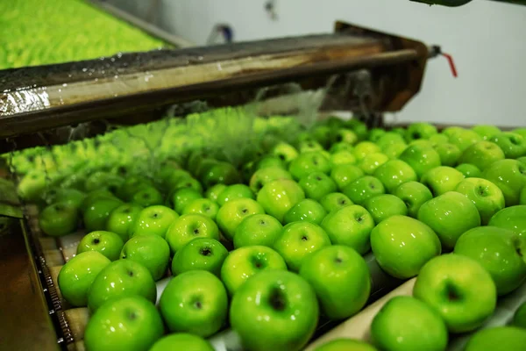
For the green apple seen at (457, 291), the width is 0.073 m.
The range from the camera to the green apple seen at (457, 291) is 0.521 m.
